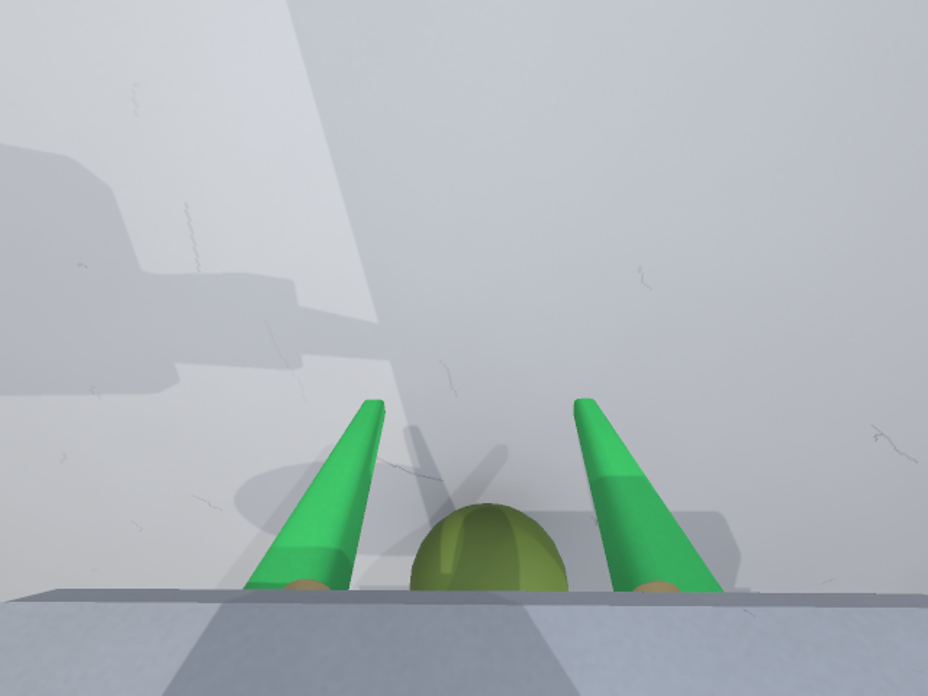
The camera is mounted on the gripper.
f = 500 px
> Looking down the gripper's axis, how far ahead of the tips is the surface at [702, 257]? I need it in mm.
12 millimeters
> How far forward along the tool axis does the surface at [306, 471] sit relative to the gripper's fingertips? I need it in mm.
14 millimeters
> Find the left/right offset of the ball relative to the tips of the gripper. I need it in mm.
3 millimeters right
> How far apart are the fingertips and the surface at [904, 590]? I need it in mm.
165 millimeters
> How far left/right must the TCP travel to sit in line with the surface at [702, 257]? I need it in mm.
44 millimeters right
> How far laterally do the gripper fingers have to travel to be aligned with the surface at [306, 471]? I need it in mm.
45 millimeters left
